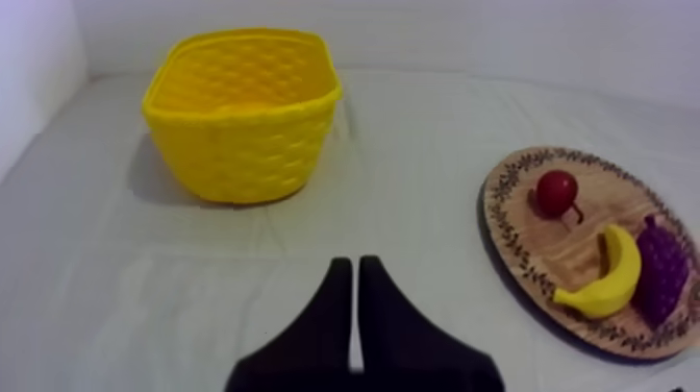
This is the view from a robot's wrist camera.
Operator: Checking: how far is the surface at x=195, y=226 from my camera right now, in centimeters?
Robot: 39.3
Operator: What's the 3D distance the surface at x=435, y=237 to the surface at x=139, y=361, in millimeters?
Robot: 304
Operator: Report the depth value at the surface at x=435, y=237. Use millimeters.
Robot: 405
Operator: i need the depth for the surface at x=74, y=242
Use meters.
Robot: 0.358
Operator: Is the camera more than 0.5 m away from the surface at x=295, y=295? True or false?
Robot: false
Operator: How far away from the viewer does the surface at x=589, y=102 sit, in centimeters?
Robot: 69.3
